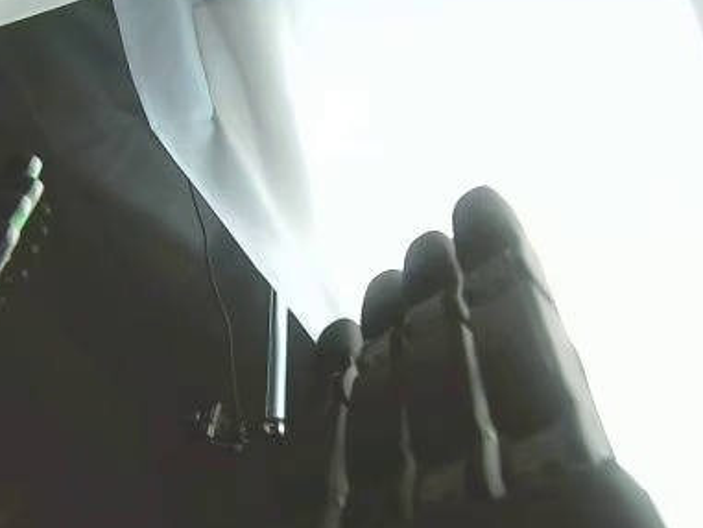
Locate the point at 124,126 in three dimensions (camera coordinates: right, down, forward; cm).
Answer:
(-27.5, -16.6, 71.3)

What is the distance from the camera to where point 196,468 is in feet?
2.41

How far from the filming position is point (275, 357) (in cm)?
70.2

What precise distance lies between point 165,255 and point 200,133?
0.522ft

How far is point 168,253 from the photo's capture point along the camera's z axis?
720 mm

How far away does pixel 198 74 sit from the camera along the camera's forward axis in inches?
25.06

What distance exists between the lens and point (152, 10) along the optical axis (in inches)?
24.93

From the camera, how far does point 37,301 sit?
27.09 inches

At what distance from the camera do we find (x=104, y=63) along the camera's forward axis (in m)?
0.70

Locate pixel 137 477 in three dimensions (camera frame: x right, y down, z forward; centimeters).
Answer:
(-27.7, 27.5, 71.6)

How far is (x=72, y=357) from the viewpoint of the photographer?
0.70 m

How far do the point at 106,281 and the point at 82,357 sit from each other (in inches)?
3.92

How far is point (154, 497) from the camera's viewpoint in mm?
722

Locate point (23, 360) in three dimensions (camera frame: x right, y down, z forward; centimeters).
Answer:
(-40.3, 11.7, 68.1)
